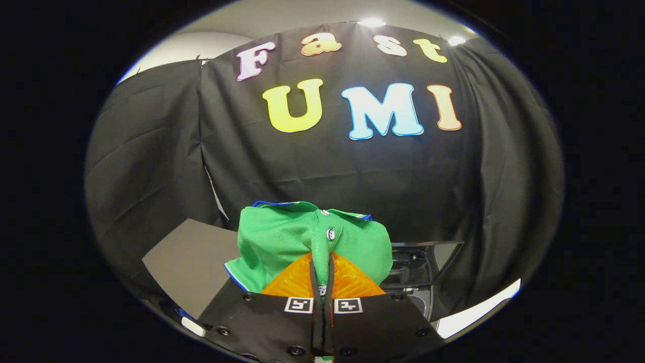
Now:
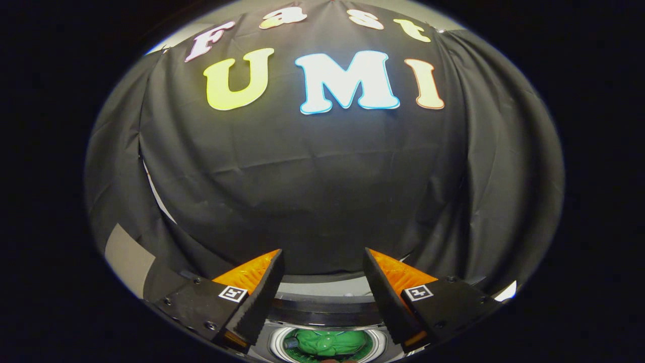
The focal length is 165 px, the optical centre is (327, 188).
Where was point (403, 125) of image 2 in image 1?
[427, 146]
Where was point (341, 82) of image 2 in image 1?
[379, 114]
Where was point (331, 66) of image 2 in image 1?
[370, 99]
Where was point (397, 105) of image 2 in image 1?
[421, 131]
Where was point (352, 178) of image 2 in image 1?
[389, 189]
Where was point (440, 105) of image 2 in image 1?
[458, 126]
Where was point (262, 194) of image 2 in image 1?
[318, 200]
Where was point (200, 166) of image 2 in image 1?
[264, 176]
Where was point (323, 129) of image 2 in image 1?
[367, 152]
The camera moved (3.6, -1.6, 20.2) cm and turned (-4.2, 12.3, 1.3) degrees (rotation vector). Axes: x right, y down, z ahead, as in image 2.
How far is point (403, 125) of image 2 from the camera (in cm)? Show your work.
Same point in image 1: (427, 146)
Lens distortion: too large to triangulate
Estimated depth ≈ 55.6 cm
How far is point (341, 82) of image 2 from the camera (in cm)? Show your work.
Same point in image 1: (379, 114)
Lens distortion: too large to triangulate
Estimated depth ≈ 46.9 cm
